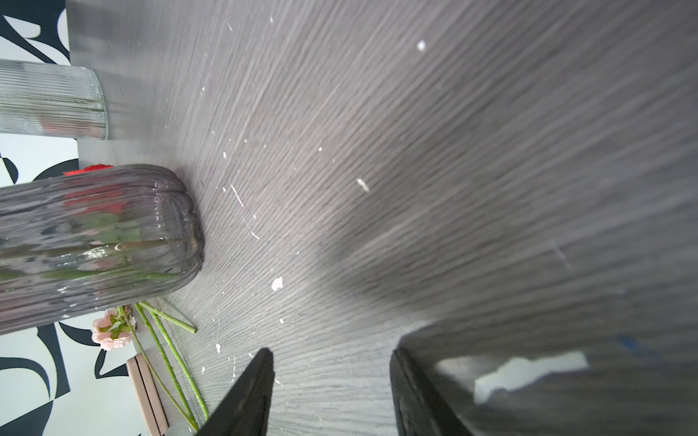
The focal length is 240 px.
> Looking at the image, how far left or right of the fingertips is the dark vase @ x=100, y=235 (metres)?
0.150 m to the left to line up with the dark vase @ x=100, y=235.
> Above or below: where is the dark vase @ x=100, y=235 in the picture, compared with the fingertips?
In the picture, the dark vase @ x=100, y=235 is above the fingertips.
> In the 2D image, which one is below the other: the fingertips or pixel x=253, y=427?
Pixel x=253, y=427 appears below the fingertips in the 2D image.
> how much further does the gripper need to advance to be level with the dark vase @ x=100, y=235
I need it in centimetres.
7.5 cm in the pointing direction.
